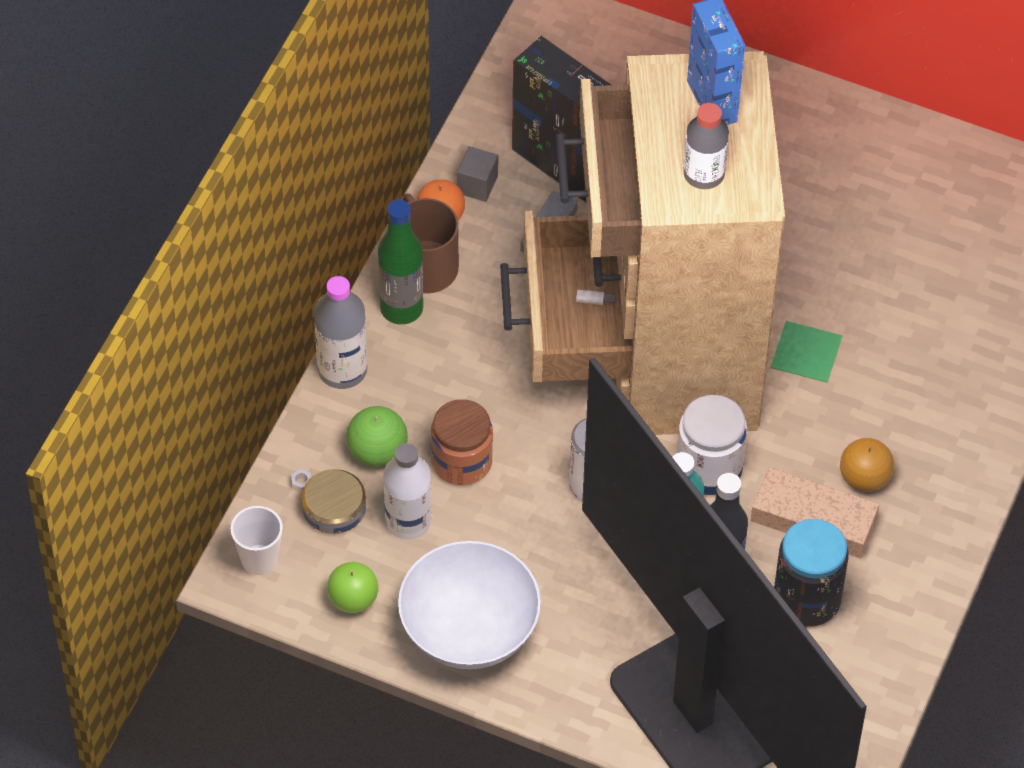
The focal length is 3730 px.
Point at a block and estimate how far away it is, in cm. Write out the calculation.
Pixel: (477, 173)
Edge pixels: (470, 196), (484, 151)
Span in the image = √((484 − 470)² + (196 − 151)²) = 47 px
Physical span ≈ 6.6 cm
Depth = focal length × physical span / span in the image = 3730 × 6.6 / 47 = 523.8 cm
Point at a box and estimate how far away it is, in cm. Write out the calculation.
Pixel: (813, 502)
Edge pixels: (758, 493), (871, 531)
Span in the image = √((871 − 758)² + (531 − 493)²) = 119 px
Physical span ≈ 15.9 cm
Depth = focal length × physical span / span in the image = 3730 × 15.9 / 119 = 498.4 cm
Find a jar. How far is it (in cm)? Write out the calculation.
Pixel: (461, 442)
Edge pixels: (462, 399), (462, 484)
Span in the image = 484 − 399 = 85 px
Physical span ≈ 11.6 cm
Depth = focal length × physical span / span in the image = 3730 × 11.6 / 85 = 509.0 cm
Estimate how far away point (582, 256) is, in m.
5.070
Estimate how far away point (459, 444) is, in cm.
491.9
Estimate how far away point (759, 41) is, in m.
5.393
